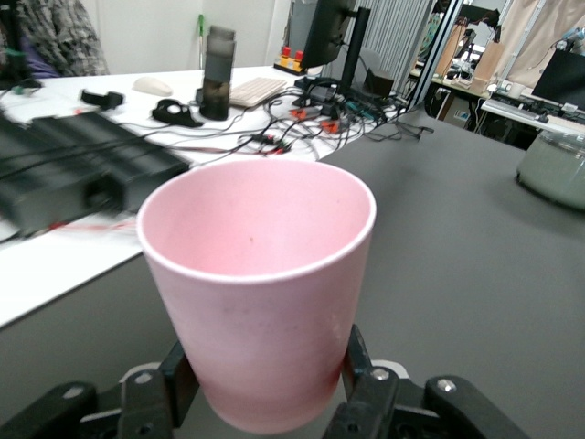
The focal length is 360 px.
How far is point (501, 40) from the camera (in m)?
2.95
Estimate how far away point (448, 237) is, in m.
0.66
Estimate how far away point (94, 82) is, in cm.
95.7
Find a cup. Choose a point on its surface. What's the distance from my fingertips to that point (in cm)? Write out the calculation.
Where the fingertips would meet: pixel (273, 357), depth: about 16.4 cm
Cup: pixel (254, 244), depth: about 14.2 cm
Ahead = object depth - fingertip depth = 14.2 - 16.4 = -2.2 cm
Right of the fingertips: about -0.6 cm
Down from the fingertips: about -5.4 cm
Distance = sqrt(ahead^2 + right^2 + down^2) = sqrt((-2.2)^2 + (-0.6)^2 + (-5.4)^2) = 5.9 cm
